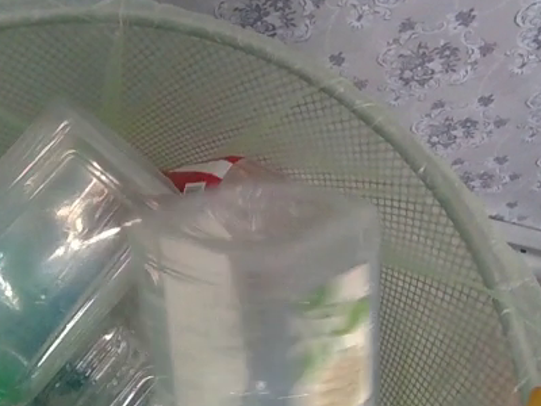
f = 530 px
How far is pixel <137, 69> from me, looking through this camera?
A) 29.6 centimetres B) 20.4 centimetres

B) 20.4 centimetres

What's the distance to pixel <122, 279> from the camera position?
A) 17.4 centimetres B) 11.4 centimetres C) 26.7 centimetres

A) 17.4 centimetres

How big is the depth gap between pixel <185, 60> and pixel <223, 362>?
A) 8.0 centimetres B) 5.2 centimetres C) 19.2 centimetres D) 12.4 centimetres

B) 5.2 centimetres

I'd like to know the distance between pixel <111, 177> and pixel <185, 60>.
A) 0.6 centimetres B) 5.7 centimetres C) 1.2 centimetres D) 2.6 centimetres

B) 5.7 centimetres

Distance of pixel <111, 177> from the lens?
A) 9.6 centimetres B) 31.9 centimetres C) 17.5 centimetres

C) 17.5 centimetres

